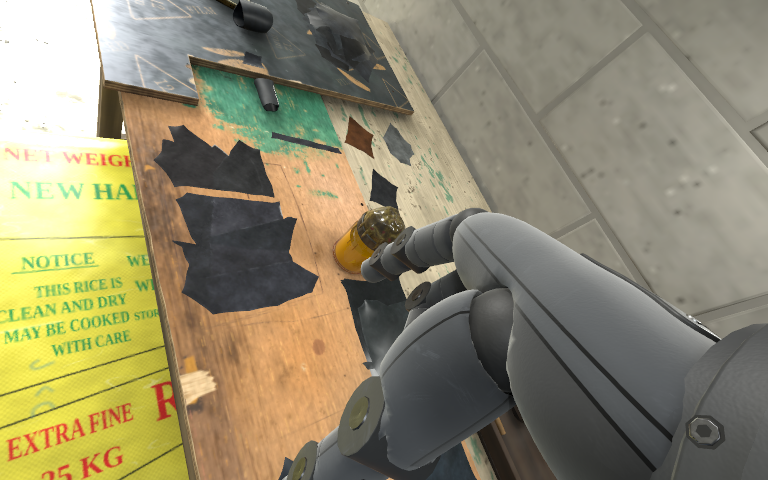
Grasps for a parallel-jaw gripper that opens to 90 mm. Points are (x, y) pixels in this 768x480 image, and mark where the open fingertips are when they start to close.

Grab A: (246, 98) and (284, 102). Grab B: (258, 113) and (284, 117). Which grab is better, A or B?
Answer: A

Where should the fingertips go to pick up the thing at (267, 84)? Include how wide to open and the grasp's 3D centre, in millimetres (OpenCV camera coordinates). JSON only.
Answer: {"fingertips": [[250, 94], [279, 99]], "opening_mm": 46, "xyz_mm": [-178, -214, 544]}

